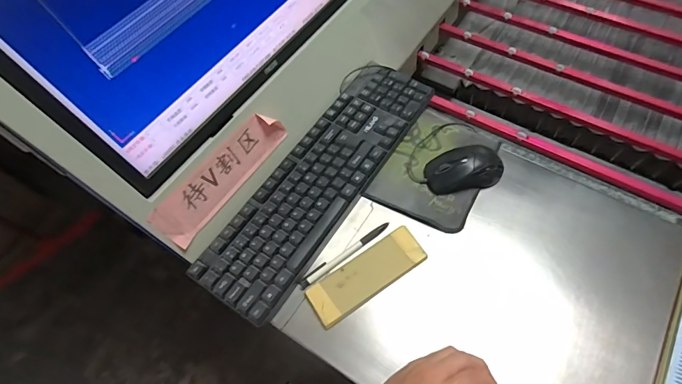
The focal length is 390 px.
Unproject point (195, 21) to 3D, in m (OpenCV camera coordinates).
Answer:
(-0.159, -0.187, 0.430)

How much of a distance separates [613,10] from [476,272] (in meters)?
1.087

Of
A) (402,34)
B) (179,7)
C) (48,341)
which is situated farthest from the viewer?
(48,341)

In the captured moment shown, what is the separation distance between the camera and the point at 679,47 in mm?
969

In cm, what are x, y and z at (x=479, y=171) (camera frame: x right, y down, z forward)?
(19.1, -2.8, 52.4)

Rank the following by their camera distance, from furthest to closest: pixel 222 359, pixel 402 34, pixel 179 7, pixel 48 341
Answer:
1. pixel 48 341
2. pixel 222 359
3. pixel 402 34
4. pixel 179 7

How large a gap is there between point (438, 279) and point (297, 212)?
20.2cm

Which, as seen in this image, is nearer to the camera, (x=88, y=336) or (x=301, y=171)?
(x=301, y=171)

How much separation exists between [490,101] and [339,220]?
657mm

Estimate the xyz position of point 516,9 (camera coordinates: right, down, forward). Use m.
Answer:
(0.537, -0.556, 1.145)

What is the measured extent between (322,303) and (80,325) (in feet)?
4.706

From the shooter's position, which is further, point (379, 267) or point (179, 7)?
point (379, 267)

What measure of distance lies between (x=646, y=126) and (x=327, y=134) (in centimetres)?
78.1

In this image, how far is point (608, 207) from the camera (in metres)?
0.505

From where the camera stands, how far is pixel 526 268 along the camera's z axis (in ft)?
1.593

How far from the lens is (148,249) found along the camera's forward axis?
147.5 centimetres

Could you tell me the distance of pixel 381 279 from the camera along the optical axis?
0.482 meters

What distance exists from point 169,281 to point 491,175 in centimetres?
126.5

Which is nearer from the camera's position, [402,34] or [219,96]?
[219,96]

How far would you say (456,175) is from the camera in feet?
1.719

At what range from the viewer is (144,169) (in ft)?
1.426

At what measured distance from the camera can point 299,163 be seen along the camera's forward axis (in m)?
0.563

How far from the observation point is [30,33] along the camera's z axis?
0.334 meters
